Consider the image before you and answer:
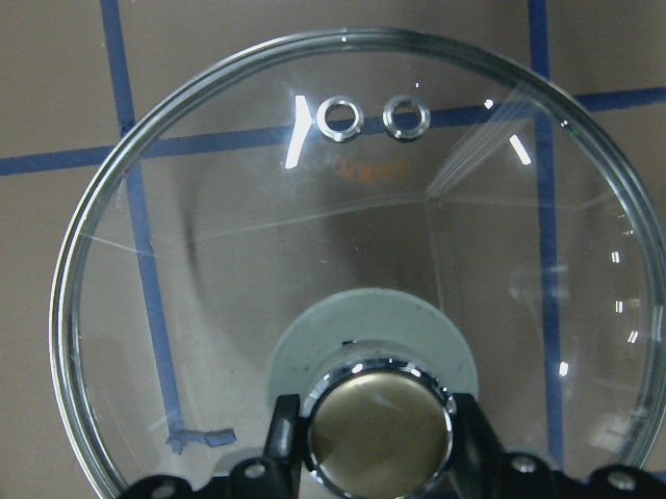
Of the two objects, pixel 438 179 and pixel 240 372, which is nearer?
pixel 438 179

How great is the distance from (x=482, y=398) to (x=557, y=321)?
65 millimetres

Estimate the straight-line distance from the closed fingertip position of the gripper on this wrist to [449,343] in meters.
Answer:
0.04

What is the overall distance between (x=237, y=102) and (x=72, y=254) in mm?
129

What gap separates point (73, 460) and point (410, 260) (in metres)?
0.25

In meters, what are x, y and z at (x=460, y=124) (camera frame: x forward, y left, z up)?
(0.268, -0.068, 0.069)

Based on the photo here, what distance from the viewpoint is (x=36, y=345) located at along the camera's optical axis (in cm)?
29.2

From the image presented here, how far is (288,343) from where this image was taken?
0.524ft

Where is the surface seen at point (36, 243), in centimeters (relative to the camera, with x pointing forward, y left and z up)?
(28.2, 17.7, 0.3)

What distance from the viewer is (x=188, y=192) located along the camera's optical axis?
0.904 feet

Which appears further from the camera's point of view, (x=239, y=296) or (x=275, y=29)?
(x=239, y=296)

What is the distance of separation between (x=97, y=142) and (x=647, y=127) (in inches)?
12.21

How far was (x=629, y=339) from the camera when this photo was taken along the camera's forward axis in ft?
0.94

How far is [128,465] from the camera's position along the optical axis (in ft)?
0.99

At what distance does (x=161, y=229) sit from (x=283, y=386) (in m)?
0.16

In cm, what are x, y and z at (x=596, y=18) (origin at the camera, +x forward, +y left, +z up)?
(26.0, -14.0, 12.5)

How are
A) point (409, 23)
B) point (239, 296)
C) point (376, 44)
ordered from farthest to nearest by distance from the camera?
point (239, 296)
point (409, 23)
point (376, 44)

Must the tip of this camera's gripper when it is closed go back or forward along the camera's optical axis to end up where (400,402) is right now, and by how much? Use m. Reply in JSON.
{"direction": "back", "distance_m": 0.026}

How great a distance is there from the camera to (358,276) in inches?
11.13

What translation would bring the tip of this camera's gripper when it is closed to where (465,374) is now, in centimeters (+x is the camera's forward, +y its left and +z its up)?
(0.1, -3.1, 1.6)

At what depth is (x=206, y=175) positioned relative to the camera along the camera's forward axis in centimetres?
27.4

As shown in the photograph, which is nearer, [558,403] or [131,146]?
[131,146]

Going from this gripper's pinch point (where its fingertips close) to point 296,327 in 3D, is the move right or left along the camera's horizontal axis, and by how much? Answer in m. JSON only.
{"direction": "left", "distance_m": 0.026}

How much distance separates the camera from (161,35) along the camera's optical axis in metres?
0.26

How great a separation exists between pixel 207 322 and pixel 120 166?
133 millimetres

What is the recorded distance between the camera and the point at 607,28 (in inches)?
10.24

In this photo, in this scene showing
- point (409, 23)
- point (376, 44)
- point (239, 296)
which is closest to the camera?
point (376, 44)
